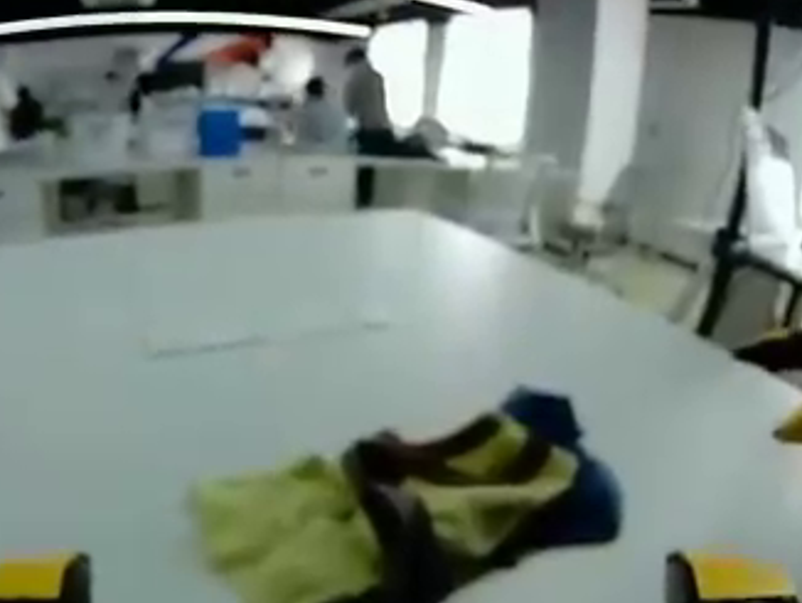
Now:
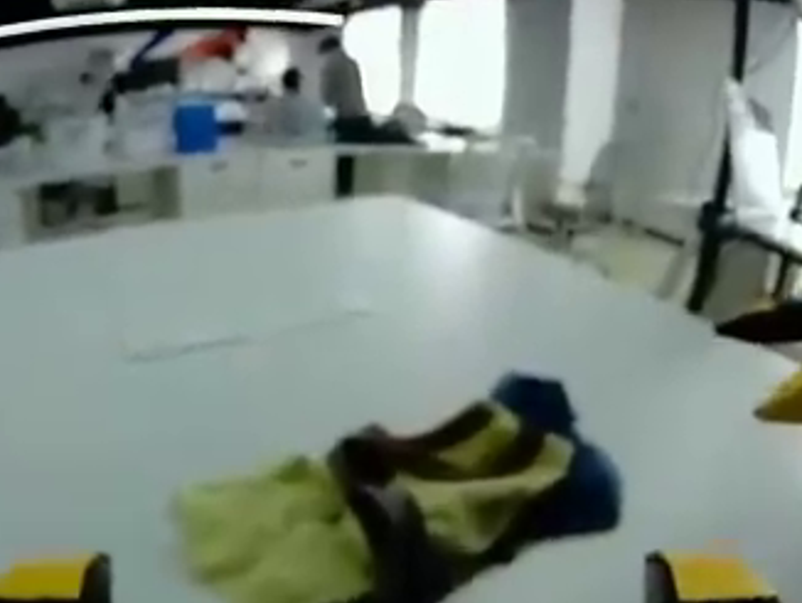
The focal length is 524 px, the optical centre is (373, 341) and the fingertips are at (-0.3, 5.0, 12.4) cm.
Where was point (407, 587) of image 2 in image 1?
[412, 585]
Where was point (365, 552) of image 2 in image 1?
[374, 549]
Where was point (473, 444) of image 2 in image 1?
[481, 453]
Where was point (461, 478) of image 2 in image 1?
[469, 484]
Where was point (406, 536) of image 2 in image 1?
[414, 536]
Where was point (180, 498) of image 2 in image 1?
[198, 491]
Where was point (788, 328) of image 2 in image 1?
out of view
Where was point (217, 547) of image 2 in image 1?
[233, 537]
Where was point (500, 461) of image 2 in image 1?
[507, 470]
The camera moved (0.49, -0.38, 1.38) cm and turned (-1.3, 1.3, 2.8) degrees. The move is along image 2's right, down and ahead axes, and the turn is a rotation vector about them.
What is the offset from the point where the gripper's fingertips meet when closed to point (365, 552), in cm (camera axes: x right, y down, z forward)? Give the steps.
Match in image 1: (374, 549)
Lens distortion: small
With the camera's turn undone = (374, 549) rotated by (1.3, -1.3, -2.8) degrees = (372, 535)
Parallax in y = 535 - 552 = -17 px
Pixels from centre = 535 - 341 = 194 px
Depth = (focal length * move down - pixels from centre * move ahead) / parallax = (524 * (-0.38) - 194 * 1.38) / (-17) = (-199.12 - 267.72) / (-17) = -466.84 / (-17) = 27.5 cm
Right of the camera ~ -0.5 cm
Down from the camera ~ 11.7 cm
From the fingertips = (right, down, depth) - fingertips = (-0.5, 11.7, 27.5) - (-0.3, 5.0, 12.4) = (-0.2, 6.7, 15.1) cm
If I closed now, would that point be between the fingertips? no
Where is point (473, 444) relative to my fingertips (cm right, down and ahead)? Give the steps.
Match in image 1: (481, 453)
Lens distortion: small
With the camera's turn undone = (481, 453) rotated by (1.3, -1.3, -2.8) degrees = (473, 435)
Parallax in y = 435 - 444 = -9 px, too small to triangulate
Depth ~ 34.3 cm
Right of the camera ~ 6.7 cm
Down from the camera ~ 6.9 cm
From the fingertips = (right, down, depth) - fingertips = (6.7, 6.9, 34.3) - (-0.3, 5.0, 12.4) = (7.0, 1.9, 21.9) cm
If I closed now, would that point be between the fingertips? no
